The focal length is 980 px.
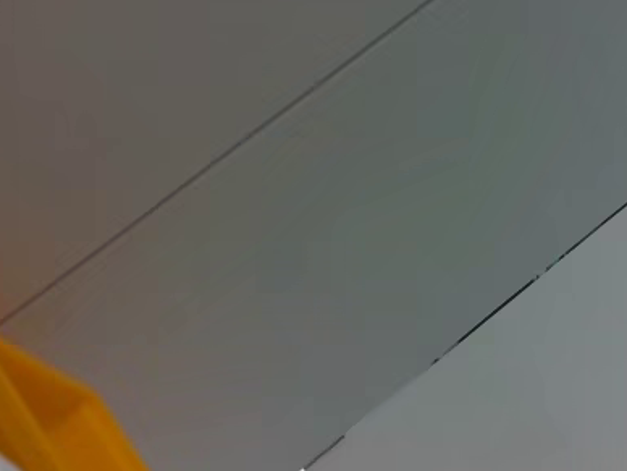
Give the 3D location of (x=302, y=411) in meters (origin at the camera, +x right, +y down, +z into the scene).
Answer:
(-0.008, 0.136, 0.760)

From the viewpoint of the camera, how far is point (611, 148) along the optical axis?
2.528 ft

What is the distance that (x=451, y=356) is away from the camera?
33.22 inches

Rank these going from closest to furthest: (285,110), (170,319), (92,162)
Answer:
(92,162) < (285,110) < (170,319)

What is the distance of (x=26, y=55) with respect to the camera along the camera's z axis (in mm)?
386

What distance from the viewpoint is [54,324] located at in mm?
508

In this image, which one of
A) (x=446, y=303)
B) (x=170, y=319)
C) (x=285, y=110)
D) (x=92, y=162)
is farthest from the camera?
(x=446, y=303)

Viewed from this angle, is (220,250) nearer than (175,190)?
No

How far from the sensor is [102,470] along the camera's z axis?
1.620ft

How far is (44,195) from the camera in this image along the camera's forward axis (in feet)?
1.447

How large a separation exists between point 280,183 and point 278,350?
16.8 centimetres

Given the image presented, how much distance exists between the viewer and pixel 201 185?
0.501 metres

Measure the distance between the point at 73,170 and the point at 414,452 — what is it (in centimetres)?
47.1

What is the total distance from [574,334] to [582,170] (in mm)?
148

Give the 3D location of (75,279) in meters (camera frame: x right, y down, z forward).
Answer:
(-0.117, 0.021, 0.493)

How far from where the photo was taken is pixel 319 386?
747 millimetres

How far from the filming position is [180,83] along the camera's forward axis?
0.443 meters

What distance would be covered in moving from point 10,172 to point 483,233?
40.8cm

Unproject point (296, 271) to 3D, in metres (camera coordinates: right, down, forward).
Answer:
(-0.011, 0.022, 0.613)

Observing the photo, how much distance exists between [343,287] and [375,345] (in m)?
0.108

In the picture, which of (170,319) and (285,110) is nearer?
(285,110)

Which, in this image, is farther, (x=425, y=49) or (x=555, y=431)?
(x=555, y=431)

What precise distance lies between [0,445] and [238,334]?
0.851 ft
